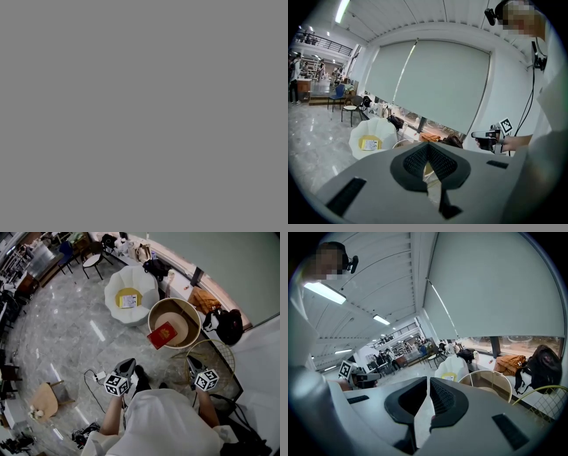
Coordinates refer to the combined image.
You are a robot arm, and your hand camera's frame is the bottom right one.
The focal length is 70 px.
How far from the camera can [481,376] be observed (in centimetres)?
71.2

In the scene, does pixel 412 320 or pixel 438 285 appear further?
pixel 412 320

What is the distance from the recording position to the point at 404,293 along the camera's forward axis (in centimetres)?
195.7

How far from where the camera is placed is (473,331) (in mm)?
984

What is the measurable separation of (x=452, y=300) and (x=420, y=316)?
9.137ft

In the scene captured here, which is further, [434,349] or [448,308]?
[434,349]

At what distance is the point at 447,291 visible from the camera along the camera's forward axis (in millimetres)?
1063

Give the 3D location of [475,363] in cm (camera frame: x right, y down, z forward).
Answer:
(79.8, 31.2, 97.1)

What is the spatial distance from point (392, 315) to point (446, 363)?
3.245m

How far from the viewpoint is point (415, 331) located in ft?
15.319

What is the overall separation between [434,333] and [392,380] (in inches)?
124.02

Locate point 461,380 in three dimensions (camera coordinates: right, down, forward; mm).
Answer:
(432, 453, 749)

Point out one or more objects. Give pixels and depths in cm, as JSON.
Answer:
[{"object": "sofa", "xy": [456, 365], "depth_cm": 115.4}]

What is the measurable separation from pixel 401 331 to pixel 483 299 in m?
4.839

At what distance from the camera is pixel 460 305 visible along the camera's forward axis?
97.2 cm

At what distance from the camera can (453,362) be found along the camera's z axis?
1301 mm

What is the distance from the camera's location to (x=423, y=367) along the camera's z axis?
2.789 metres

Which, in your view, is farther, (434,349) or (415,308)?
(415,308)
